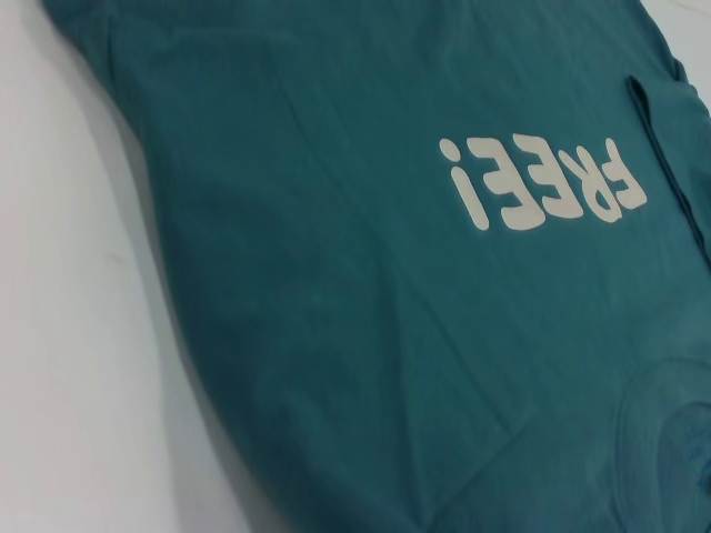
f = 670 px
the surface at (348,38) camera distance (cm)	31.7
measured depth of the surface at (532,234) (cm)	32.8
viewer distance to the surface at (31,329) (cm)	18.3
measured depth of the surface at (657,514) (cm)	28.5
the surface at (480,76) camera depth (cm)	37.2
